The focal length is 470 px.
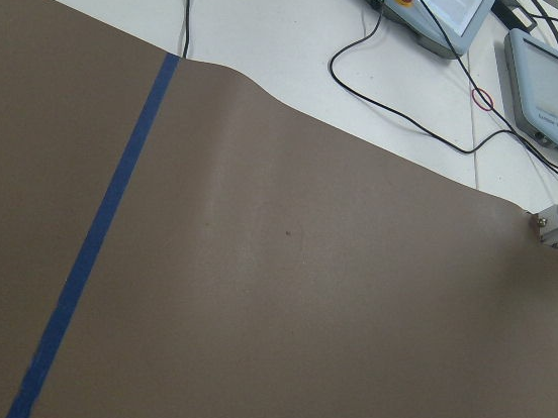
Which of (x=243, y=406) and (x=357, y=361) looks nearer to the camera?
(x=243, y=406)

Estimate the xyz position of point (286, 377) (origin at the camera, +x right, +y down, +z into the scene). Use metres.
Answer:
(0.005, 0.105, 0.290)

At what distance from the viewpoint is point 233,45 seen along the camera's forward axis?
0.555 m

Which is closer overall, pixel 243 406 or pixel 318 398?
pixel 243 406

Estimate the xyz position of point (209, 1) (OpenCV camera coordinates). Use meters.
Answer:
(-0.084, -0.251, 0.572)

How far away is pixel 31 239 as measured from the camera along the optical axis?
26.4 cm

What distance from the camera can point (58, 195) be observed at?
0.923ft

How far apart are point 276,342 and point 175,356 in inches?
2.57

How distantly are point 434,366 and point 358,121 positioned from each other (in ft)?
1.088

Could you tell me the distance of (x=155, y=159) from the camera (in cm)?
32.0

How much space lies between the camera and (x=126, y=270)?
0.278 m

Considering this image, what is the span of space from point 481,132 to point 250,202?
0.477m

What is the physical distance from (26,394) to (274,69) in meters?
0.442

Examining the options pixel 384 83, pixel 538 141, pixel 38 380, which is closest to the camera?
pixel 38 380

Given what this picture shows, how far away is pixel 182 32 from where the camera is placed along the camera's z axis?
53.1 cm

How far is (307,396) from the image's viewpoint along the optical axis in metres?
0.290

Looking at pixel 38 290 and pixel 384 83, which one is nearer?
pixel 38 290

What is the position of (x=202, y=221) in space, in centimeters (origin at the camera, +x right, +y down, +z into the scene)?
(-5.1, 0.9, 31.4)

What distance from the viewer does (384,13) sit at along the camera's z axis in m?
0.705

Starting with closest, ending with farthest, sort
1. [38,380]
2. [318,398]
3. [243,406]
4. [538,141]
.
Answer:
[38,380]
[243,406]
[318,398]
[538,141]

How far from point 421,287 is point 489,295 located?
0.237ft

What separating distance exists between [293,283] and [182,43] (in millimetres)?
331

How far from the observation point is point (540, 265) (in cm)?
44.0
